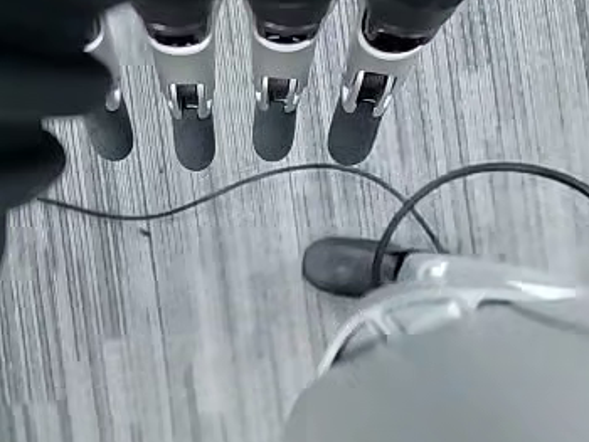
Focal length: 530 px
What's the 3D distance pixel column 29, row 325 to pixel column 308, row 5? 618 millimetres
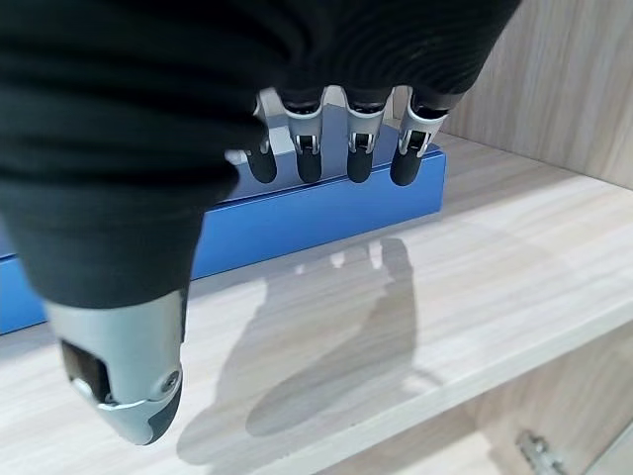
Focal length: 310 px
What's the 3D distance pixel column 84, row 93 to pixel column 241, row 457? 120 millimetres
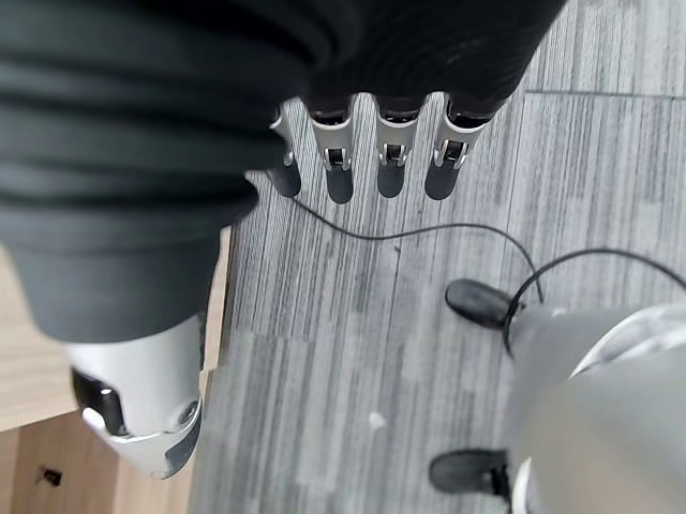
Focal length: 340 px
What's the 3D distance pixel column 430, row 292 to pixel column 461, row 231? 118 millimetres
